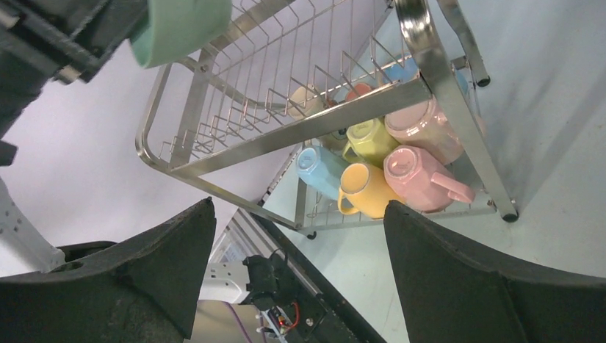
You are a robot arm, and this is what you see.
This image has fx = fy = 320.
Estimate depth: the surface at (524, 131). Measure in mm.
Roughly 515 millimeters from the viewpoint.
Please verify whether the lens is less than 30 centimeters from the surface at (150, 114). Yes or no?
No.
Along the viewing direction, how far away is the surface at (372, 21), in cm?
Depth: 89.4 centimeters.
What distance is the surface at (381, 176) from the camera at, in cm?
Estimated at 50.0 centimeters.
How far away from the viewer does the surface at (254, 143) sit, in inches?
Roughly 13.6 inches.
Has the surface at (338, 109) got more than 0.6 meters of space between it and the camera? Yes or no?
No.
